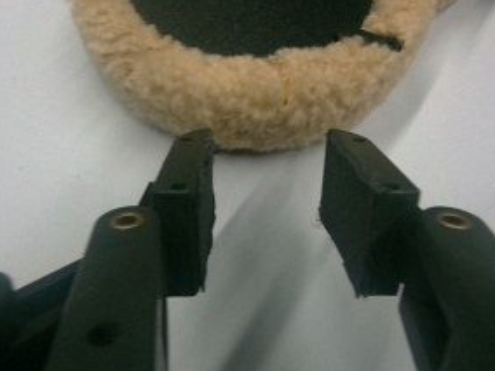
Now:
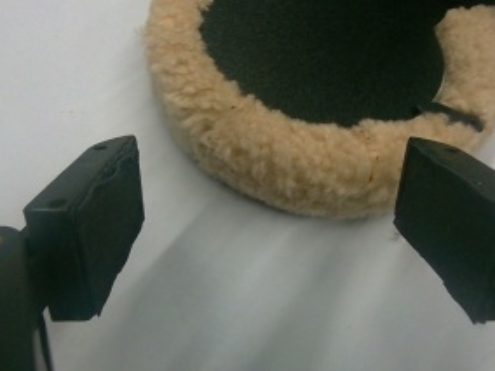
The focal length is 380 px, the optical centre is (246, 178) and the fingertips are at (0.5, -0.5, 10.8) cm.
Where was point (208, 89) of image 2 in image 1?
[125, 34]
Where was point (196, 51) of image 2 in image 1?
[115, 1]
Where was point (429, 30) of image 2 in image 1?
out of view
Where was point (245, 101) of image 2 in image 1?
[162, 41]
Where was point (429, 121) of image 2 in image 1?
[345, 44]
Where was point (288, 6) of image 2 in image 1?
out of view
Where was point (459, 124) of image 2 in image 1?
[374, 44]
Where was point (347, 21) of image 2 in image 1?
out of view
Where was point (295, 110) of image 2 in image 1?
[213, 47]
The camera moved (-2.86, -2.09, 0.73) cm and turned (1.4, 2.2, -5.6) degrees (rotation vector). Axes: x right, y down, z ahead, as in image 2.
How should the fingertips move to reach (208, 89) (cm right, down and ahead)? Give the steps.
Same point in image 1: (125, 34)
Lens distortion: small
Corrected for the turn = (125, 34) rotated by (-1.4, -2.2, 5.6) degrees = (124, 31)
Parallax in x = 124 − 208 = -84 px
Pixels from centre = 124 − 246 = -122 px
Depth = (focal length × move right − pixels from centre × move ahead) ÷ parallax = (380 × (-2.86) − (-122) × 0.73) ÷ (-84) = (-1086.8 − (-89.06)) ÷ (-84) = -997.74 ÷ (-84) = 11.9 cm
Right of the camera = (x − centre x) × depth ÷ focal length = (208 − 246) × 11.9 ÷ 380 = -1.2 cm
Down from the camera = (y − centre y) × depth ÷ focal length = (89 − 178) × 11.9 ÷ 380 = -2.8 cm
Offset = (right, down, depth) − fingertips = (-1.2, -2.8, 11.9) − (0.5, -0.5, 10.8) = (-1.7, -2.3, 1.1) cm
Would the fingertips close on that exact spot? no
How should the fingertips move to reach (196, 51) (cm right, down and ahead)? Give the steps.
Same point in image 1: (115, 1)
Lens distortion: small
Corrected for the turn = (115, 1) rotated by (-1.4, -2.2, 5.6) degrees = (118, -3)
Parallax in x = 118 − 196 = -78 px
Pixels from centre = 118 − 246 = -128 px
Depth = (focal length × move right − pixels from centre × move ahead) ÷ parallax = (380 × (-2.86) − (-128) × 0.73) ÷ (-78) = (-1086.8 − (-93.44)) ÷ (-78) = -993.36 ÷ (-78) = 12.7 cm
Right of the camera = (x − centre x) × depth ÷ focal length = (196 − 246) × 12.7 ÷ 380 = -1.7 cm
Down from the camera = (y − centre y) × depth ÷ focal length = (51 − 178) × 12.7 ÷ 380 = -4.2 cm
Offset = (right, down, depth) − fingertips = (-1.7, -4.2, 12.7) − (0.5, -0.5, 10.8) = (-2.2, -3.7, 1.9) cm
Would the fingertips close on that exact spot? no
